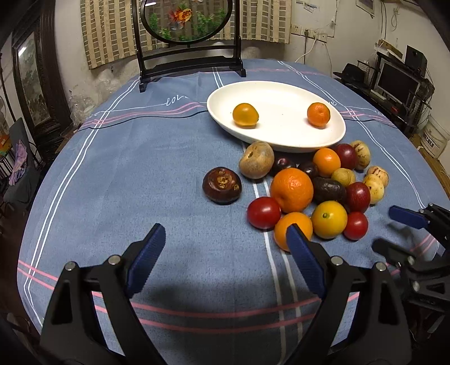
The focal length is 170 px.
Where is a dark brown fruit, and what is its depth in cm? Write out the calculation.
Pixel: (222, 184)
Opposite edges: (204, 176), (240, 194)
Size in pixels = sqrt((240 - 204)**2 + (194 - 176)**2) = 40 px
Physical size ~ 4.2 cm
Distance = focal length * physical size / size in pixels = 170 * 4.2 / 40 = 17.9 cm
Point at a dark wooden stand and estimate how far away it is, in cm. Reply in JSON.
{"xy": [189, 63], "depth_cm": 49.8}
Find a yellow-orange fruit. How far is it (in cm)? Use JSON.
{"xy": [245, 115], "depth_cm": 25.4}
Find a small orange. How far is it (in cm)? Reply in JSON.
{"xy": [318, 114], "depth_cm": 25.7}
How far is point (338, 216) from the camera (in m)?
0.13
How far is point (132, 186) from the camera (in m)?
0.20
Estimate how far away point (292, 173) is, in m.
0.16
